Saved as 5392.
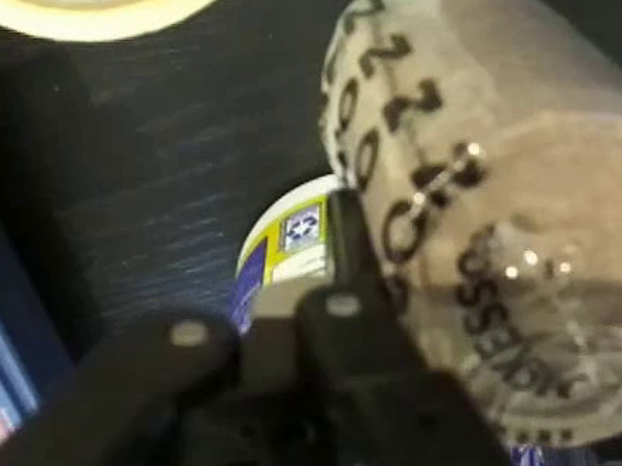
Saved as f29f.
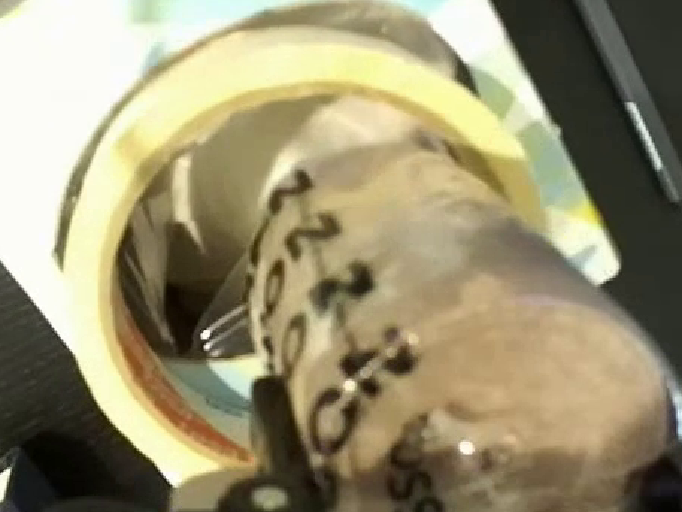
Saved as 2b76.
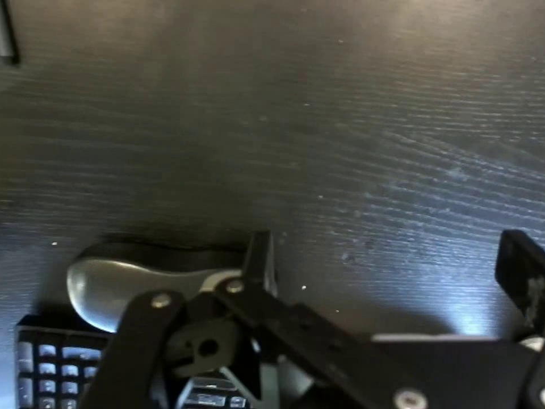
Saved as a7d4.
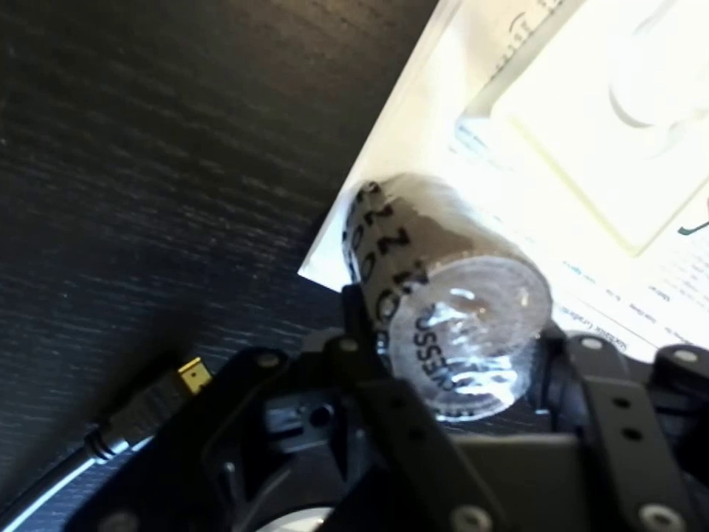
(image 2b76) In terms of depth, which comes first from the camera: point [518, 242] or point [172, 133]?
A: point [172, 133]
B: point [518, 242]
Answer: B
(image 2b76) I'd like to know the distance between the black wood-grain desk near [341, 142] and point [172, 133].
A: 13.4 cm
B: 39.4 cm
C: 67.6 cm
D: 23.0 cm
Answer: A
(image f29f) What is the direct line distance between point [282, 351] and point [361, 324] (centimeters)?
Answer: 2.3 cm.
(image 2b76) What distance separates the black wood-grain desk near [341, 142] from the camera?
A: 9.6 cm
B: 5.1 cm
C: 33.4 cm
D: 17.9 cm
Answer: C
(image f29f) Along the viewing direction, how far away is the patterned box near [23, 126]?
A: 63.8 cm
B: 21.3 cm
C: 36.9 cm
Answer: B
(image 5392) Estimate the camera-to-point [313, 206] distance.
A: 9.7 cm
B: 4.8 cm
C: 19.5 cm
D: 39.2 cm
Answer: D
